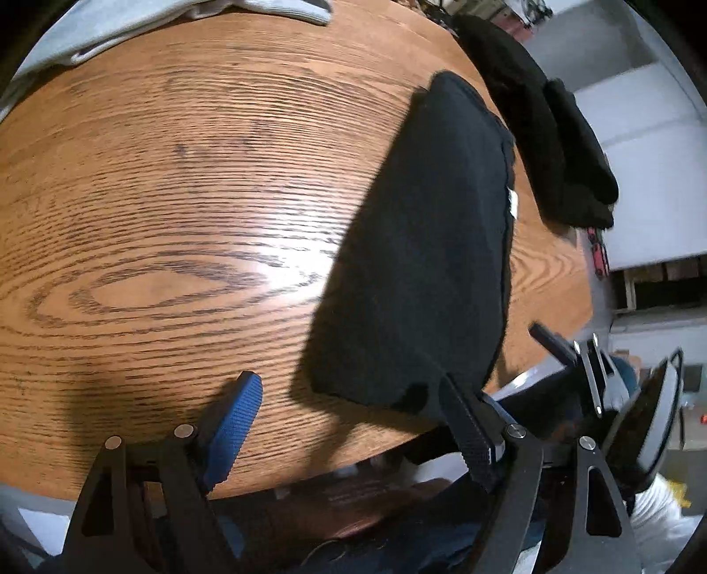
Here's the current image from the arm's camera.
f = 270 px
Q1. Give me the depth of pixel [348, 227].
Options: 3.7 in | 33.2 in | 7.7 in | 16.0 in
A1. 7.7 in

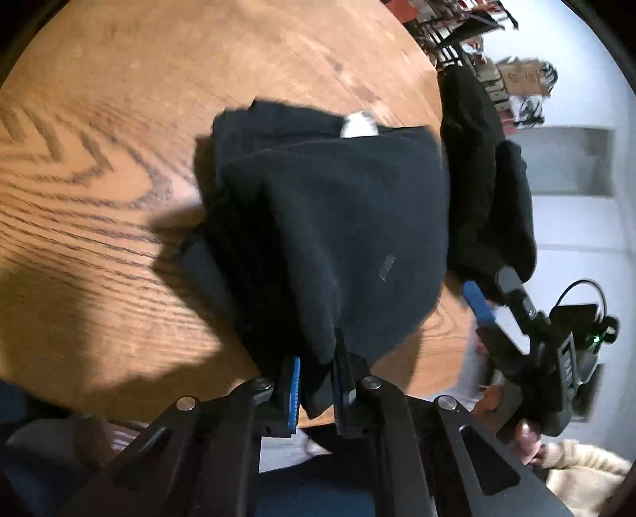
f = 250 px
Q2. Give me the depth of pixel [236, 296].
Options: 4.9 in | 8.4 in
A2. 4.9 in

